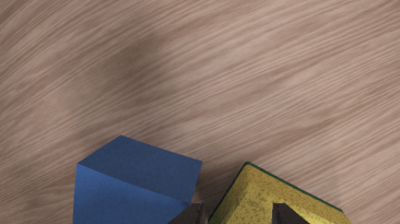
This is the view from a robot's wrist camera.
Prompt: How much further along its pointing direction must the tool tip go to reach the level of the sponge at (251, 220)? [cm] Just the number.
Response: 2.2

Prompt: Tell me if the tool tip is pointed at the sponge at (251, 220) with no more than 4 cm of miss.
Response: yes

